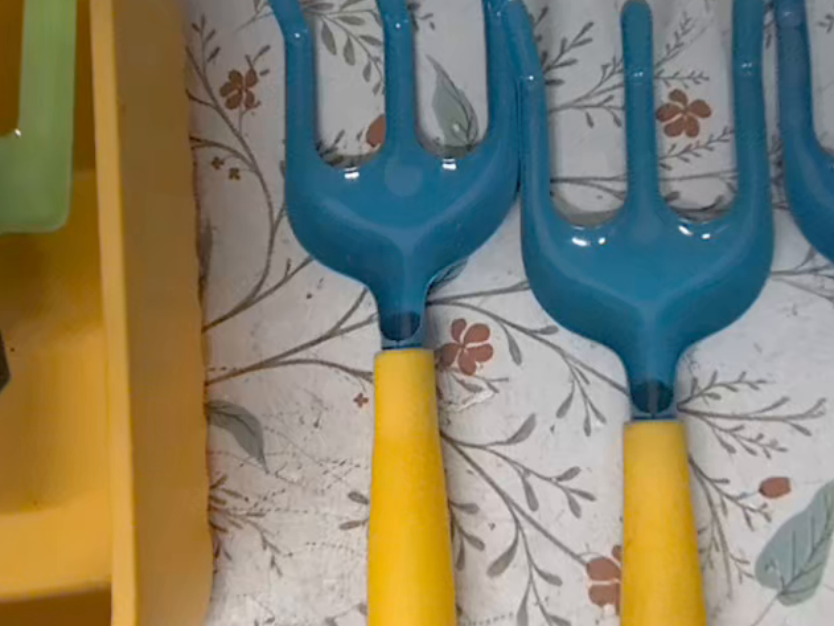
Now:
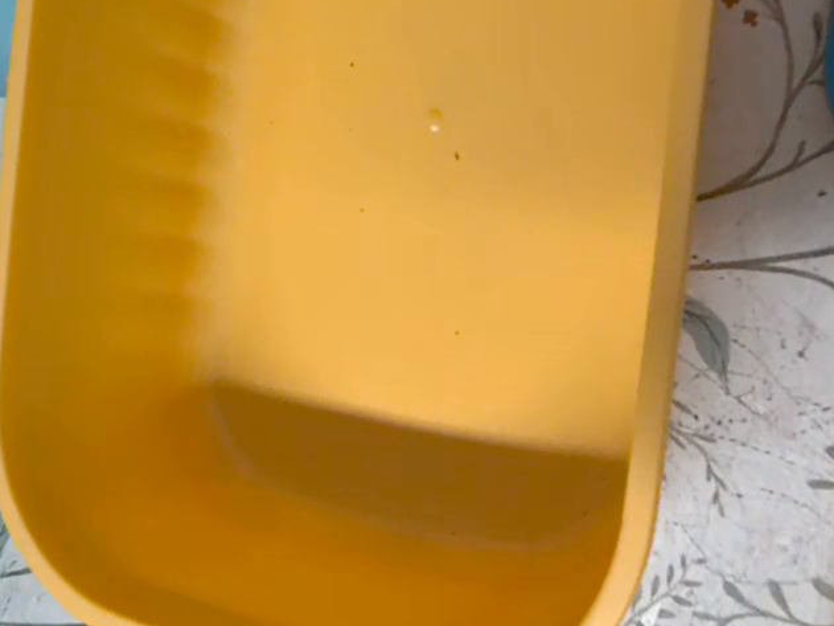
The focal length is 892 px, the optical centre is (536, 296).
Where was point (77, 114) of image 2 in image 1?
out of view
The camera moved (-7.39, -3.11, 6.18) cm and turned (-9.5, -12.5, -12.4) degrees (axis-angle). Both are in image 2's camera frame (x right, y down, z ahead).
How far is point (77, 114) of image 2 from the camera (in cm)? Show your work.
In image 1: out of view, so can't triangulate
Estimated depth ≈ 22.9 cm
